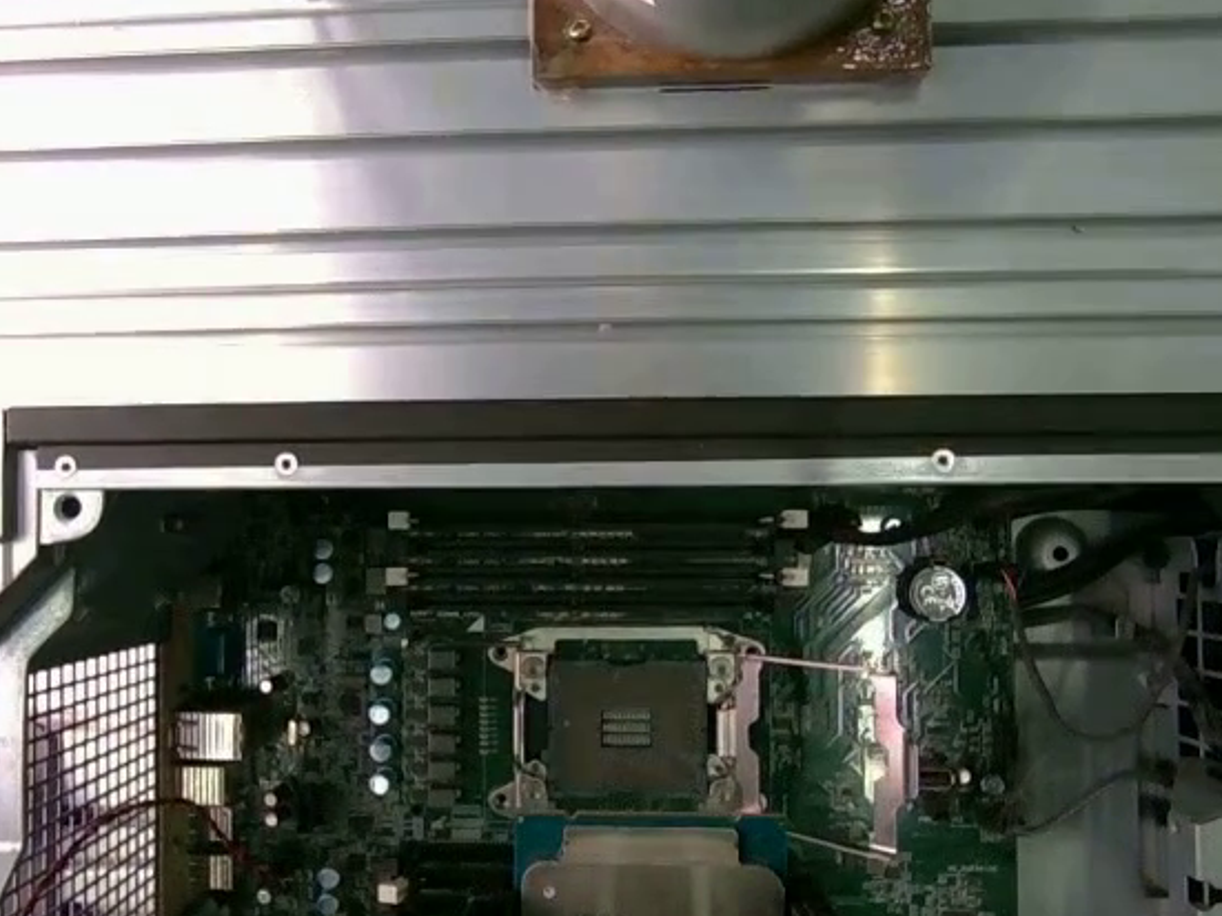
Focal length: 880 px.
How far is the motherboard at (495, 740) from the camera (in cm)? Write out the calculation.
Physical size: about 30.1 cm
Opposite edges: (179, 733), (1012, 753)
Apparent size = sqrt((1012 - 179)^2 + (753 - 733)^2) = 833 px
Depth = focal length * physical size / apparent size = 880 * 30.1 / 833 = 31.8 cm
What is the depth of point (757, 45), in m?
0.337
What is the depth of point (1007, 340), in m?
0.343
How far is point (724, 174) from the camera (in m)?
0.352
